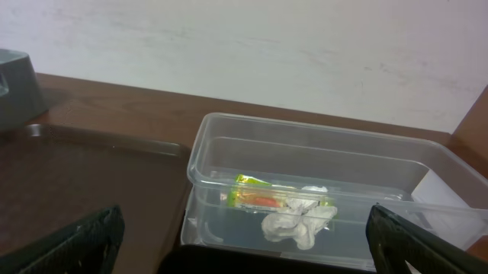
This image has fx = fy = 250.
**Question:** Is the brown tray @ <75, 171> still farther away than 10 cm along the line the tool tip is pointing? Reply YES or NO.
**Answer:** YES.

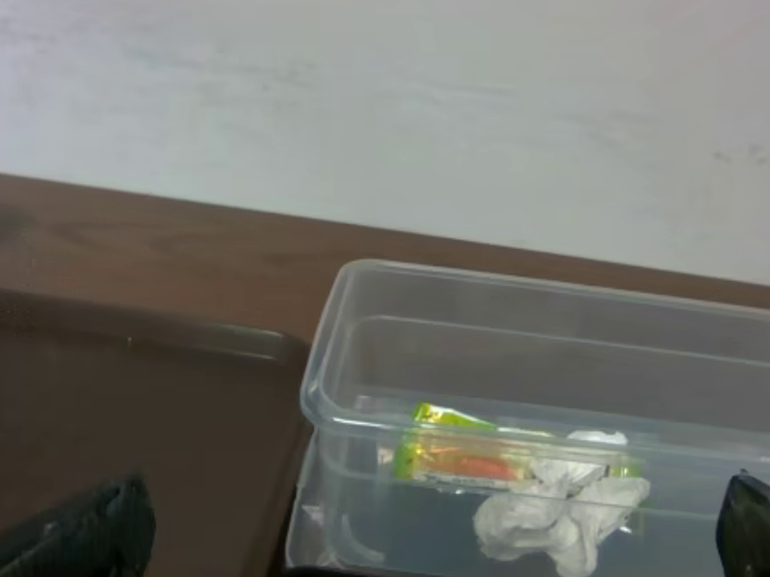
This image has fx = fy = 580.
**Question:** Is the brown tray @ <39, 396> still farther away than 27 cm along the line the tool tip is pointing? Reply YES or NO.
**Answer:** NO.

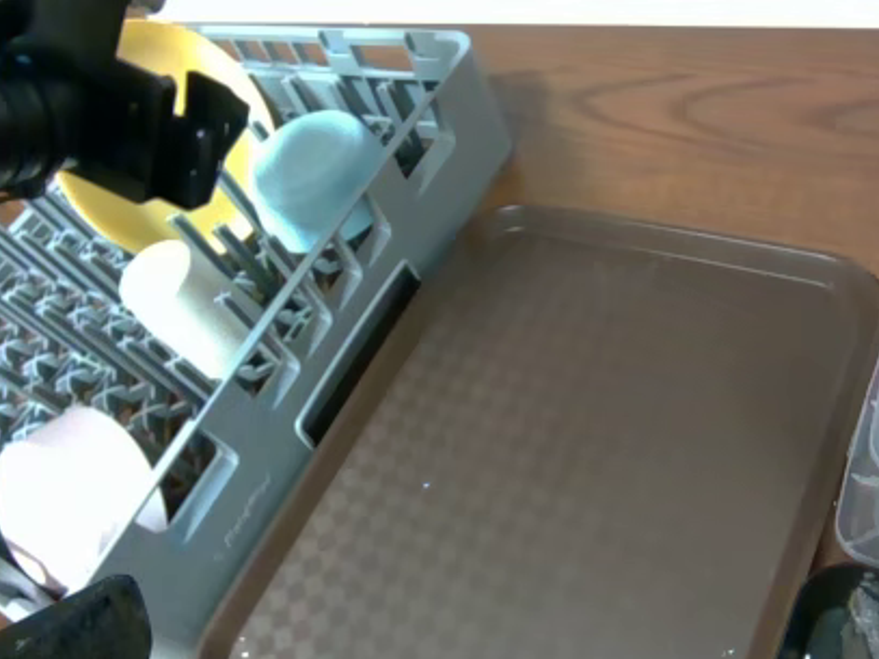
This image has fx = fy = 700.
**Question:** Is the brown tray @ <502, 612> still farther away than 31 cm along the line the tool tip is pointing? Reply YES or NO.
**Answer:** NO.

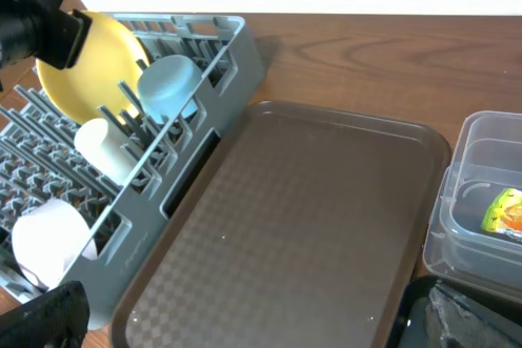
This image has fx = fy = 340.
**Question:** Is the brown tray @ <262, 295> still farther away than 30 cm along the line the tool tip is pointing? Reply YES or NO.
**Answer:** NO.

